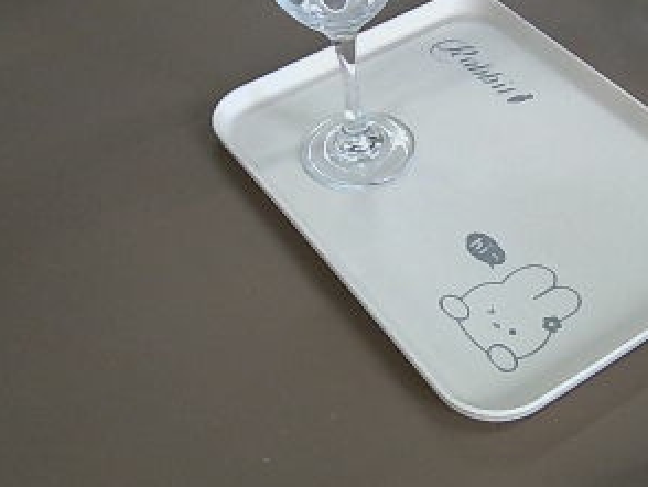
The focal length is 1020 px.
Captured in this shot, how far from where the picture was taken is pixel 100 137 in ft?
2.203

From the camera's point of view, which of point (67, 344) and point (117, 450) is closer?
point (117, 450)

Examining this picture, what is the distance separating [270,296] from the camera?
0.559 metres

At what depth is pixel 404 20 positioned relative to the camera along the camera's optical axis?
0.704 m

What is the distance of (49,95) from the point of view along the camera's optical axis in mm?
711

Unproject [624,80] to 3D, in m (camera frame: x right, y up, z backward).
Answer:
(0.194, 0.106, -0.644)

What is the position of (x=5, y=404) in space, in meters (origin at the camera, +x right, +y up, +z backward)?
(-0.160, -0.081, -0.532)

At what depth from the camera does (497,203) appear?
582 millimetres

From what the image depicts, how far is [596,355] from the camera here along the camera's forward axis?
19.67 inches

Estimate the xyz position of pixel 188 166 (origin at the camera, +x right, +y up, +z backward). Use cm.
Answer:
(-8.3, 4.8, -64.1)

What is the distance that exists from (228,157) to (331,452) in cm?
22.8

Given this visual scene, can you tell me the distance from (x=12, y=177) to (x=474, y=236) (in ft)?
0.965

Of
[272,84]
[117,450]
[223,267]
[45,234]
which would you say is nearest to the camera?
[117,450]

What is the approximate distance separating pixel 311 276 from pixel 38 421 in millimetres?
157

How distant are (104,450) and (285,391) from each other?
91 mm

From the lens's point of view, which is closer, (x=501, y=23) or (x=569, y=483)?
(x=569, y=483)

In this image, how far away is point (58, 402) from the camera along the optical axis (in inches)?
20.82

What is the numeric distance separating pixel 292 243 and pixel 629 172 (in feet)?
0.660

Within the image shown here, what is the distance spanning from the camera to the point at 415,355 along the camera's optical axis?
0.506m

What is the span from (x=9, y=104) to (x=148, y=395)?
280 millimetres

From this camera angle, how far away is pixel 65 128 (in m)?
0.684

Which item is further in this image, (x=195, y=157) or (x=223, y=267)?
(x=195, y=157)

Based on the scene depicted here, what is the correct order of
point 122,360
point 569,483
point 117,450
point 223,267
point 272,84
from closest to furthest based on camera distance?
1. point 569,483
2. point 117,450
3. point 122,360
4. point 223,267
5. point 272,84
